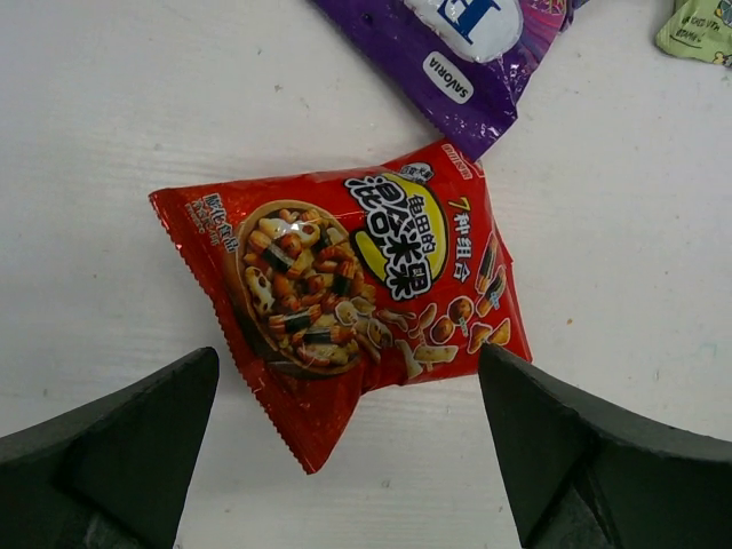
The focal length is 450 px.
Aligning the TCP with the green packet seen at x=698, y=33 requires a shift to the right.
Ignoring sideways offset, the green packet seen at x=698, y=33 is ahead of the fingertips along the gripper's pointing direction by 16cm.
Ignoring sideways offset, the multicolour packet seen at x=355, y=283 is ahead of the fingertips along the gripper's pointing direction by 3cm.
